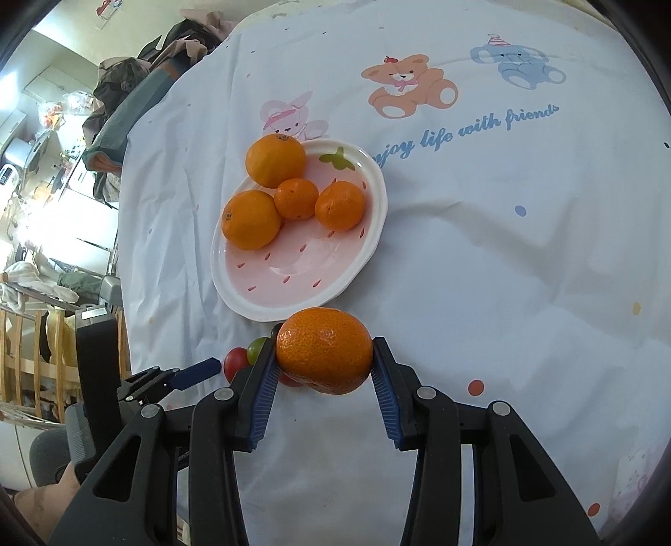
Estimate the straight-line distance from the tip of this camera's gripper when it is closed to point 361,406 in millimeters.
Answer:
77

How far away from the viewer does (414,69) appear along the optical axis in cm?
22.7

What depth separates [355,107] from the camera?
252 millimetres

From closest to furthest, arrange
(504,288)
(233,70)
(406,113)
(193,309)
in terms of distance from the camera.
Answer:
(504,288)
(406,113)
(193,309)
(233,70)

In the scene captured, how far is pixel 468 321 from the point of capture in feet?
0.512

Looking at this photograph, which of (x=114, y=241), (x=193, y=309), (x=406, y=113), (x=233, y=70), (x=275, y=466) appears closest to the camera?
(x=275, y=466)

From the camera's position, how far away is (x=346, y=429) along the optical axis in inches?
6.80

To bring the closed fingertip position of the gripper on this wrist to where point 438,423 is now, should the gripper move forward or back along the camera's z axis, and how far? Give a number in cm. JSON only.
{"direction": "back", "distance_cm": 6.8}

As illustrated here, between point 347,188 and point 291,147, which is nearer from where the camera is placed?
point 347,188

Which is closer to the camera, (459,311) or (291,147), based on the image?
(459,311)

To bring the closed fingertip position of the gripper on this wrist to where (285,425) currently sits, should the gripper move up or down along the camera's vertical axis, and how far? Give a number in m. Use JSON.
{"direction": "down", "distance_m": 0.089}

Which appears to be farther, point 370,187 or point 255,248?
point 255,248

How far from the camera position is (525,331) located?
13.4cm

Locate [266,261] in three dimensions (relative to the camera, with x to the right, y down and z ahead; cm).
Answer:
(-6.1, -1.9, 26.5)

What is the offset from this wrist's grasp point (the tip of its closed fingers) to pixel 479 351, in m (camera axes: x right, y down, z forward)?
(0.101, 0.011, 0.016)

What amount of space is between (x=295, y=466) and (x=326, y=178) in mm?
274

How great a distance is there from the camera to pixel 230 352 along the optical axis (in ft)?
0.743

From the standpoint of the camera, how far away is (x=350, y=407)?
0.178 m

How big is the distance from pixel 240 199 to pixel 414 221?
16.3 cm

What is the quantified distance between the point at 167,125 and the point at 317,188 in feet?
1.430

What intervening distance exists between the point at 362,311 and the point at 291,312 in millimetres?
56

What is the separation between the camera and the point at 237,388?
81 mm

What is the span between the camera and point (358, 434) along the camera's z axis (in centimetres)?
16.7

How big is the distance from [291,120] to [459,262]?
278 mm

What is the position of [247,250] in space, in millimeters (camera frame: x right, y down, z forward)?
(-80, -30, 256)

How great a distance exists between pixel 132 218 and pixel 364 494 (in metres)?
0.546

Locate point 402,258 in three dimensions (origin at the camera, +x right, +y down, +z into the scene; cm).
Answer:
(5.9, -1.6, 19.1)
